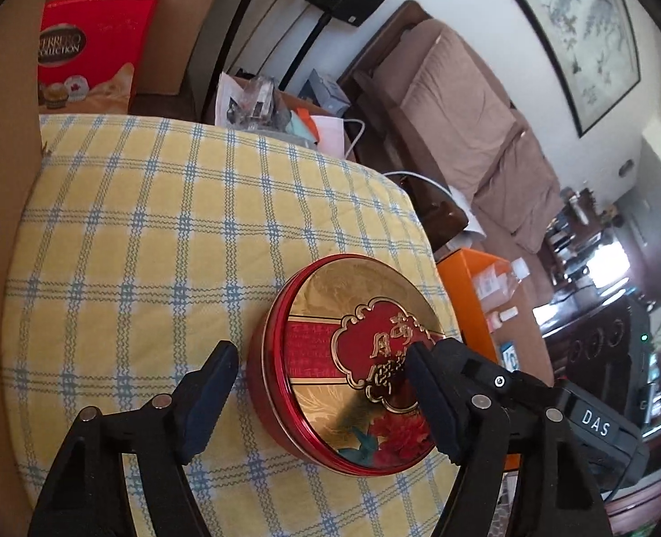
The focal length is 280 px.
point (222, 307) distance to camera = 136mm
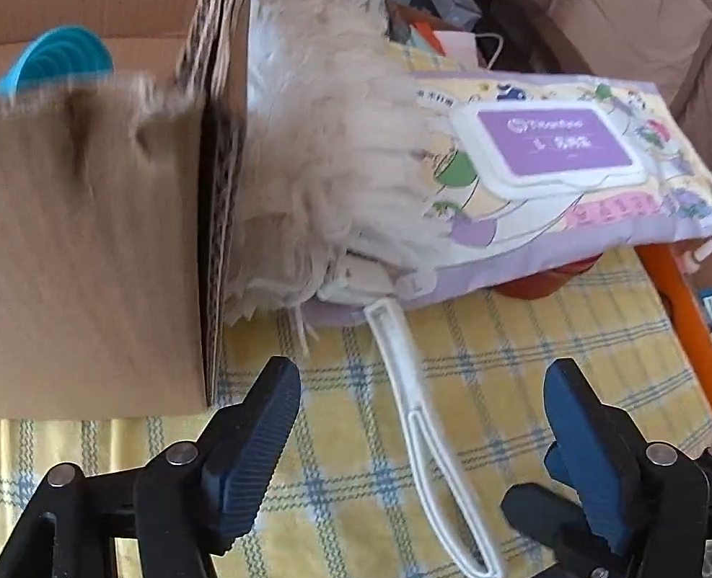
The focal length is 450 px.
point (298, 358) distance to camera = 191mm
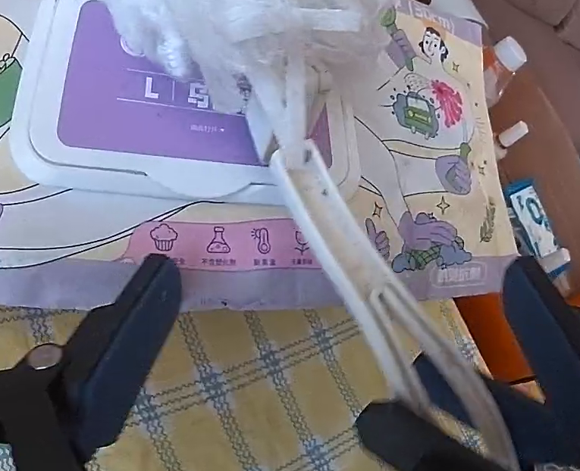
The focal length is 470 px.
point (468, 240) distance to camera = 196mm
